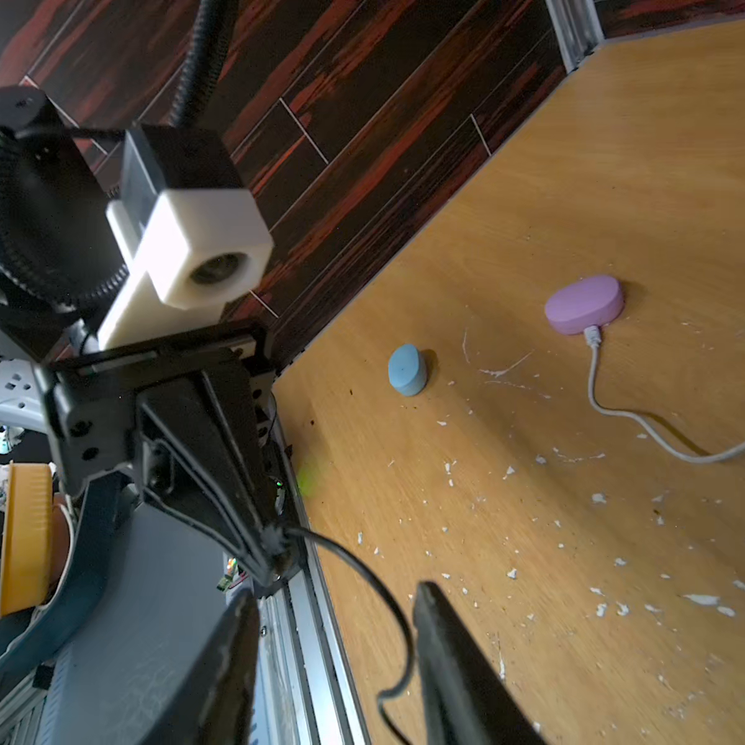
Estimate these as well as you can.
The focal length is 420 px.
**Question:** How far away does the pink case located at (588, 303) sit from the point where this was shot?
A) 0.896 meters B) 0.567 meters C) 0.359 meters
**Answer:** C)

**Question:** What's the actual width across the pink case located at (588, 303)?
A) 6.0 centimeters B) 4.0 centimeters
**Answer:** B)

